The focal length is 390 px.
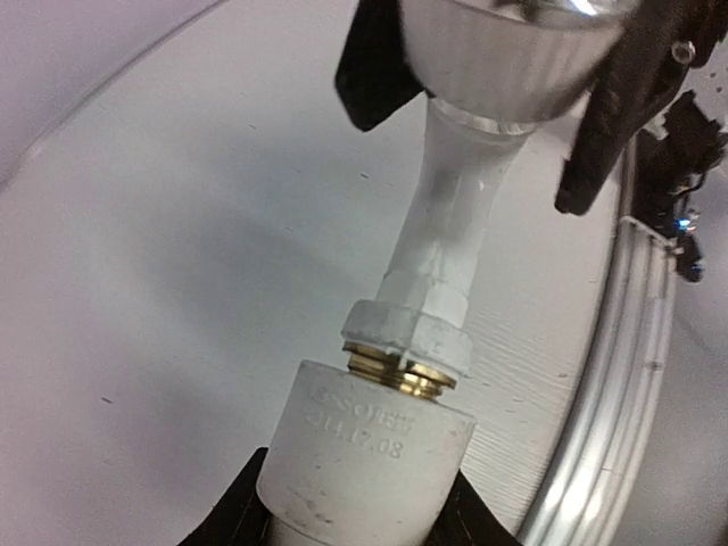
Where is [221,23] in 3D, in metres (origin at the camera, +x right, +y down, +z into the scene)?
(-0.215, -0.393, 0.518)

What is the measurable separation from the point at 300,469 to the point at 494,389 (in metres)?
0.293

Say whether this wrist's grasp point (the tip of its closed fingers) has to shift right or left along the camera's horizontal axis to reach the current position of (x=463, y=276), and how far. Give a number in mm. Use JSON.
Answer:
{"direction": "right", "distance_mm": 21}

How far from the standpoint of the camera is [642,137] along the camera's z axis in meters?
0.457

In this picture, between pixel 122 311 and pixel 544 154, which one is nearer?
pixel 122 311

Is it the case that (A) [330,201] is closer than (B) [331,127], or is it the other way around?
(A) [330,201]

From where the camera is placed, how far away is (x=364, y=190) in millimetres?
388

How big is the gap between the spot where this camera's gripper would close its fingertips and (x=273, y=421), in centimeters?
21.9

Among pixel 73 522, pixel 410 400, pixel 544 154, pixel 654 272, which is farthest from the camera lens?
pixel 544 154

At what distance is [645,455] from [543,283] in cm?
21.3

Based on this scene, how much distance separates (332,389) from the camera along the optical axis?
0.208 ft

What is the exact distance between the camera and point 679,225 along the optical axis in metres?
0.378

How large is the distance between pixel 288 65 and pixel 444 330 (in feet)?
1.651

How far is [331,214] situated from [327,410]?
32.0cm

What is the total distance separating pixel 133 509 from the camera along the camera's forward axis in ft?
0.802

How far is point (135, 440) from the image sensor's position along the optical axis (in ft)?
0.886

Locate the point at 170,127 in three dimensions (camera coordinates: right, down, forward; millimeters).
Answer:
(-223, -167, 413)

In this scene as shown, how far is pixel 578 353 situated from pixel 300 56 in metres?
0.500

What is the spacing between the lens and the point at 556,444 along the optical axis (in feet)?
0.960

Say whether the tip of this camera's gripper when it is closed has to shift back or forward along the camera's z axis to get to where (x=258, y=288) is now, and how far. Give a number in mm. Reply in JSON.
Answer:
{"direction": "forward", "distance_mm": 243}

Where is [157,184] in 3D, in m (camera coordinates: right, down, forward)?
(-0.213, -0.088, 0.376)

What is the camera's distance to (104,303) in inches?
12.50

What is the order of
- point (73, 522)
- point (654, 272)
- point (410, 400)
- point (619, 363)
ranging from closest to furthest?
point (410, 400) < point (73, 522) < point (619, 363) < point (654, 272)

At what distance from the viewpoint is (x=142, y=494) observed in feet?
0.824

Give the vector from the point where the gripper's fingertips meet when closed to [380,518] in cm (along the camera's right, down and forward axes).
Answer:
(0.4, -1.0, -3.8)

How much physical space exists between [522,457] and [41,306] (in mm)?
486

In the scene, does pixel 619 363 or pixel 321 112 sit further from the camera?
pixel 321 112
